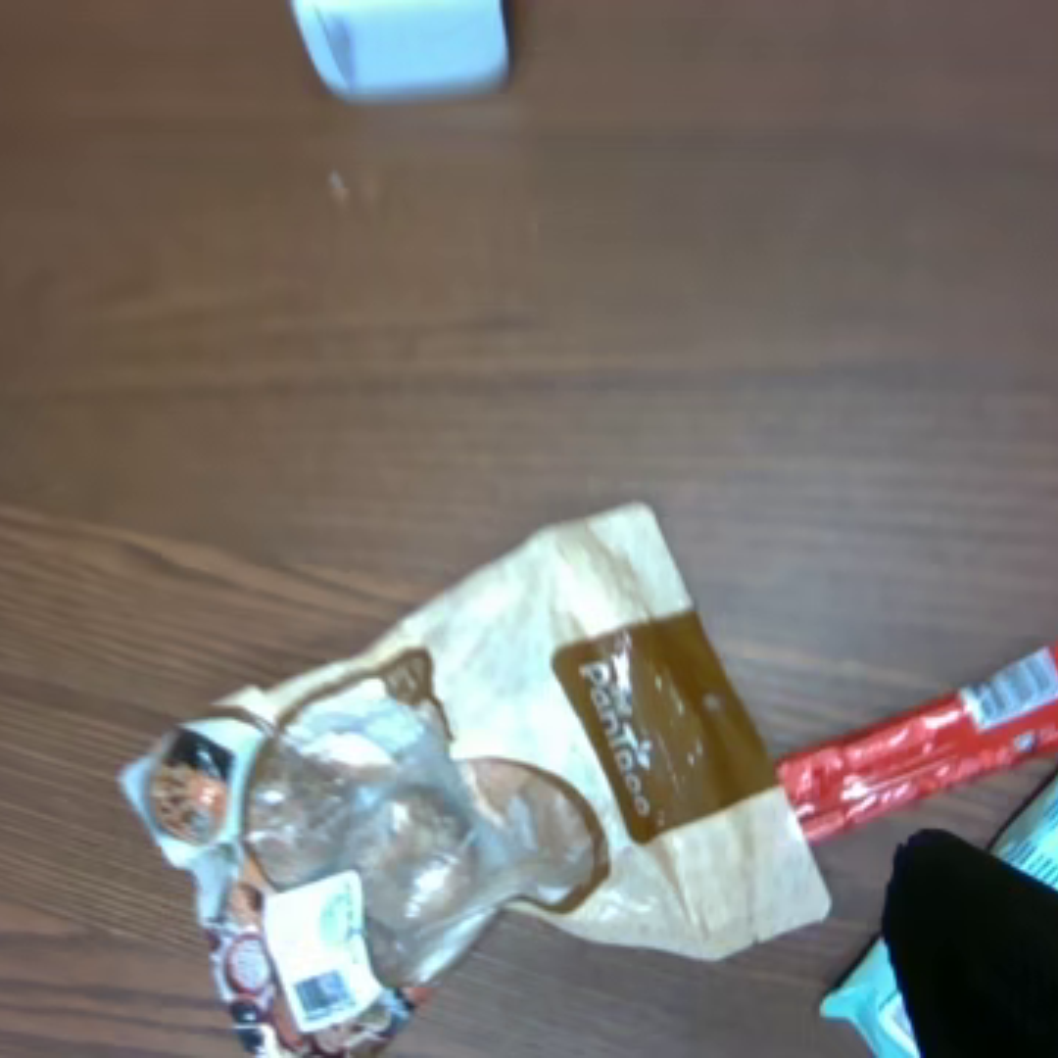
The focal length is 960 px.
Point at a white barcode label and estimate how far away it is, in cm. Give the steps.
Location: (1027, 686)
Edges: (970, 713), (1057, 670)
Size in pixels = √((1057 - 970)² + (713 - 670)²) = 97 px
True size ≈ 3.3 cm
Distance = focal length × true size / size in pixels = 960 × 3.3 / 97 = 32.7 cm
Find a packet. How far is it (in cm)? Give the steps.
Location: (518, 762)
Edges: (212, 942), (737, 698)
Size in pixels = √((737 - 212)² + (942 - 698)²) = 579 px
True size ≈ 21.3 cm
Distance = focal length × true size / size in pixels = 960 × 21.3 / 579 = 35.3 cm
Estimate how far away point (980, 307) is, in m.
0.365
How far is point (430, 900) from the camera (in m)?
0.337
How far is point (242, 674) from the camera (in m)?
0.400
